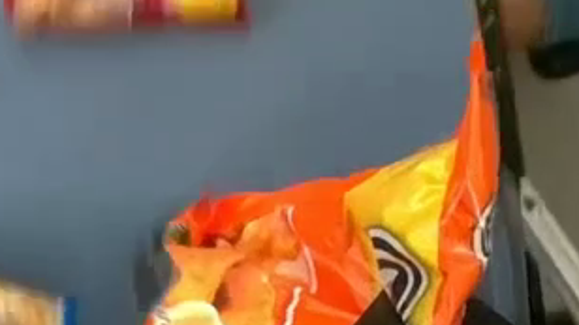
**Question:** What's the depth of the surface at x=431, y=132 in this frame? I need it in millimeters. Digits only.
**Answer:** 379

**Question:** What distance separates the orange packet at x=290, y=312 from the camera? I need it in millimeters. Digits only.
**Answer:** 113

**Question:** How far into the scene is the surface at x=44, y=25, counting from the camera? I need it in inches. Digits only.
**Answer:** 12.4

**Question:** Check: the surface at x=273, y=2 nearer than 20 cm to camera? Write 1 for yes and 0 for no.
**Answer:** 0

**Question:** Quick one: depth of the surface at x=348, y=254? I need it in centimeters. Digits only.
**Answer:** 10.9

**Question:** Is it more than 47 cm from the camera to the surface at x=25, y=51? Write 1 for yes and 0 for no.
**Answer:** 0

